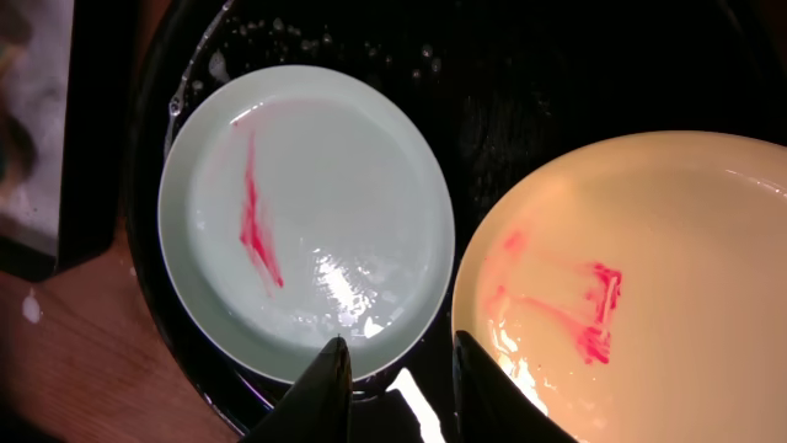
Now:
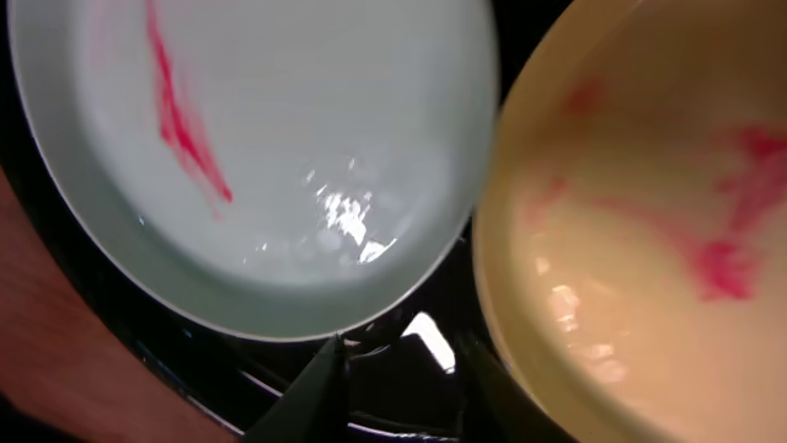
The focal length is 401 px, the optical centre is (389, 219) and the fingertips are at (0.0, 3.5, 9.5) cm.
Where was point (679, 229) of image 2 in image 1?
[568, 320]
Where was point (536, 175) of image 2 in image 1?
[489, 284]
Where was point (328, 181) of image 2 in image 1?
[350, 281]
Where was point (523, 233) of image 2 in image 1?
[480, 319]
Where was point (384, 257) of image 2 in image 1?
[381, 334]
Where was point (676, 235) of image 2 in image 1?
[567, 324]
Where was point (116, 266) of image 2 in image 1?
[195, 323]
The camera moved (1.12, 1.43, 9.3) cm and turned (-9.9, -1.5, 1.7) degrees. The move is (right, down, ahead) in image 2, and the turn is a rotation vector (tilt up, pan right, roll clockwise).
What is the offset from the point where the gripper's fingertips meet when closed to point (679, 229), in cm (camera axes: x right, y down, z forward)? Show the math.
In image 1: (568, 320)
Lens distortion: small
Corrected for the turn = (568, 320) rotated by (9.9, 1.5, -1.7) degrees = (578, 244)
Disparity in x = 578 - 679 = -101 px
Pixels from centre = 578 - 389 = 189 px
Depth = (focal length * move right - pixels from centre * move ahead) / disparity = (401 * 1.12 - 189 * 9.3) / (-101) = (449.12 - 1757.7) / (-101) = -1308.58 / (-101) = 13.0 cm
Right of the camera = (x - centre x) * depth / focal length = (679 - 389) * 13.0 / 401 = 9.4 cm
Down from the camera = (y - centre y) * depth / focal length = (229 - 219) * 13.0 / 401 = 0.3 cm
Offset = (right, down, depth) - fingertips = (9.4, 0.3, 13.0) - (0.0, 3.5, 9.5) = (9.4, -3.2, 3.5) cm
Between the fingers? no
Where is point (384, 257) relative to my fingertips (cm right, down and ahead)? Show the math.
In image 1: (381, 334)
Lens distortion: small, but the shift is too small to rely on once the turn is undone
Depth by eye: about 15.6 cm
Right of the camera = (x - centre x) * depth / focal length = (384 - 389) * 15.6 / 401 = -0.2 cm
Down from the camera = (y - centre y) * depth / focal length = (257 - 219) * 15.6 / 401 = 1.5 cm
Offset = (right, down, depth) - fingertips = (-0.2, 1.5, 15.6) - (0.0, 3.5, 9.5) = (-0.2, -2.0, 6.1) cm
Between the fingers? no
